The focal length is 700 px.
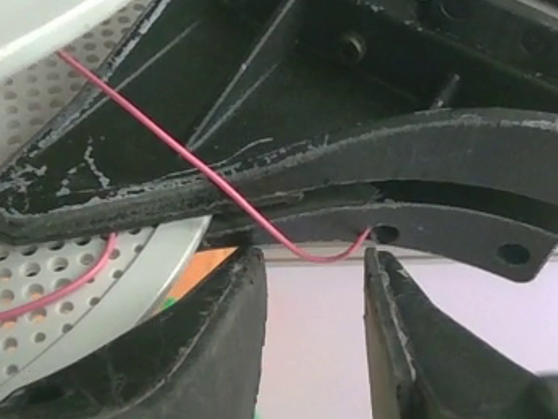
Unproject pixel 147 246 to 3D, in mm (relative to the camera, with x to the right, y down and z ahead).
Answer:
(-23, 7, 128)

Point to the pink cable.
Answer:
[156, 128]

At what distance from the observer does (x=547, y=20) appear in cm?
13.5

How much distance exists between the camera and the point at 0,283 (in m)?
0.118

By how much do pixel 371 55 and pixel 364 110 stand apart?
13mm

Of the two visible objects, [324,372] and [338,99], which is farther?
[324,372]

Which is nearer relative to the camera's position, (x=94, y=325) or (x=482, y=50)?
(x=94, y=325)

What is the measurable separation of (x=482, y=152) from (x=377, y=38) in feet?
0.112

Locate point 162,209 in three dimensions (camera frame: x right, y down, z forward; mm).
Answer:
(-21, 0, 128)

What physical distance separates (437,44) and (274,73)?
0.116 ft

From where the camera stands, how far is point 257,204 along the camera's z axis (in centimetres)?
13.5

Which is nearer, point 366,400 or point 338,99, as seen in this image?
point 338,99

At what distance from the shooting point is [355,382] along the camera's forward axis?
86.3 cm

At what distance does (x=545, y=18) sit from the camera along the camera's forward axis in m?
0.135

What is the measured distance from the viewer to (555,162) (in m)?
0.135

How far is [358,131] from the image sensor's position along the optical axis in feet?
0.430

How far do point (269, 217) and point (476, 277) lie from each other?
81.1cm

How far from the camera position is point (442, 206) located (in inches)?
5.84
